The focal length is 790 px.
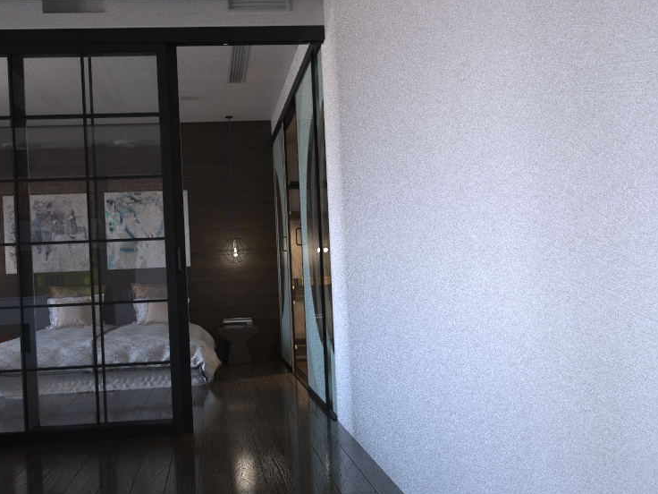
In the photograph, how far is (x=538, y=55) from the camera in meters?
1.83

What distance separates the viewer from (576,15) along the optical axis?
5.40 feet

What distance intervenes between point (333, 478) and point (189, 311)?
220 inches

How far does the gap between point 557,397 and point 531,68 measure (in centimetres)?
75

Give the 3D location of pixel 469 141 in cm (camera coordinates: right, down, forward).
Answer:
(40, -30, 232)

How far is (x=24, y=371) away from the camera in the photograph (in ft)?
15.0

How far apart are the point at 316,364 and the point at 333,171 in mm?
1706

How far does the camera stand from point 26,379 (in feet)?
15.1

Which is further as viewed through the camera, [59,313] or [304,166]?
[304,166]

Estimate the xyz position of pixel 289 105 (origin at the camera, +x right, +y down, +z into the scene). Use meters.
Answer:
(-0.35, -1.24, 6.98)

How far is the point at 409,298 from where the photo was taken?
10.1 ft

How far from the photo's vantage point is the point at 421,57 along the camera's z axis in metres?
2.79

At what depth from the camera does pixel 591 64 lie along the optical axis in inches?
62.6

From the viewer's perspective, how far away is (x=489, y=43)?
7.01 ft

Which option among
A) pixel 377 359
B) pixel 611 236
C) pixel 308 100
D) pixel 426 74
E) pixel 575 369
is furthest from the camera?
pixel 308 100

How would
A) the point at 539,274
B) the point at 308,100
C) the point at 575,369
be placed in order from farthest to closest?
the point at 308,100 → the point at 539,274 → the point at 575,369

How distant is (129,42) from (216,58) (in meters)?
1.81

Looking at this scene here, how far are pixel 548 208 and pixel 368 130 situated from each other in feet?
6.54

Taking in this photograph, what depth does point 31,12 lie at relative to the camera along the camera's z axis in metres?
4.67

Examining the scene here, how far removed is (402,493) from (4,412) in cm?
258

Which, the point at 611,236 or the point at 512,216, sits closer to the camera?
the point at 611,236

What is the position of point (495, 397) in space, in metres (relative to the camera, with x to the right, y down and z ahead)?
(0.45, 0.41, 2.17)

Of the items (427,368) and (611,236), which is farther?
(427,368)
